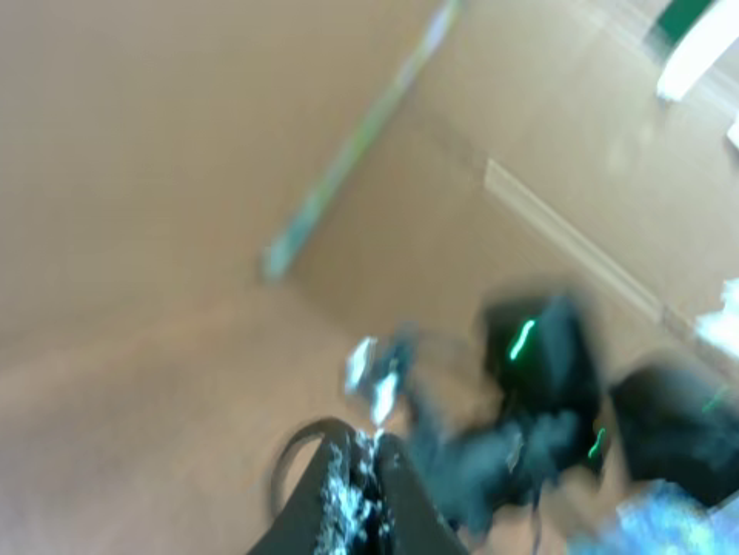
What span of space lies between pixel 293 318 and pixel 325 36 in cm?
54.8

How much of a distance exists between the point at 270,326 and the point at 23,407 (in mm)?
443

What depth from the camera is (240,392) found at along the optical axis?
2.520 feet

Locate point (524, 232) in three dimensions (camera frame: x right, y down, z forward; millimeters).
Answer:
(275, -81, 887)

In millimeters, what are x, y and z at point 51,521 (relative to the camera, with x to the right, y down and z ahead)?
(-311, 238, 484)

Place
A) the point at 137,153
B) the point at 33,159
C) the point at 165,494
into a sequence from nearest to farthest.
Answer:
the point at 33,159 < the point at 137,153 < the point at 165,494

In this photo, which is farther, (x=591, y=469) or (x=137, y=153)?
(x=137, y=153)

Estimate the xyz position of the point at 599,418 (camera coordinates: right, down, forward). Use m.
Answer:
(0.146, 0.090, 0.316)

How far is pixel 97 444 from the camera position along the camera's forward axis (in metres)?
0.57

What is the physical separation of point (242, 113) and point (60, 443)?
0.43 meters

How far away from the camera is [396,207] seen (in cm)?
96.5

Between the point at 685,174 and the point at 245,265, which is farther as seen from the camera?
the point at 245,265

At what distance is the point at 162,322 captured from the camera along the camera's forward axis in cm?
78.6

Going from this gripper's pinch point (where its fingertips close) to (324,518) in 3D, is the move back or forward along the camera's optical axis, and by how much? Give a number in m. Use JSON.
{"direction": "back", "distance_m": 0.034}

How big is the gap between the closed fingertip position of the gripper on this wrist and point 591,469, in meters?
0.28

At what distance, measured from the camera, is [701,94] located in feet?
2.48

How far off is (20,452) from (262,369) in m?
0.37

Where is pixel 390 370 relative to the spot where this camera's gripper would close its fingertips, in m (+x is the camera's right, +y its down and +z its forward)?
(0.014, 0.028, 0.237)

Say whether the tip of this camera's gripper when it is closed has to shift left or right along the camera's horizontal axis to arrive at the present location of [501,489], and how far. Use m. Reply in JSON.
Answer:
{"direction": "right", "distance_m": 0.080}

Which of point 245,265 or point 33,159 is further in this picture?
point 245,265

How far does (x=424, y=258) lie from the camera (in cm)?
96.2

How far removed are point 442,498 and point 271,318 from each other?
2.392 feet

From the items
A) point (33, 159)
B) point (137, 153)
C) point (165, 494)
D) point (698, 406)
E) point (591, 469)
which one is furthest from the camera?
point (165, 494)

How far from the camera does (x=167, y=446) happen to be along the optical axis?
621 millimetres

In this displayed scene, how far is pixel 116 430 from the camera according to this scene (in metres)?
0.60

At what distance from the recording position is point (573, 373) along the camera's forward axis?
31.1cm

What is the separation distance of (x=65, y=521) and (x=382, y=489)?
0.56 meters
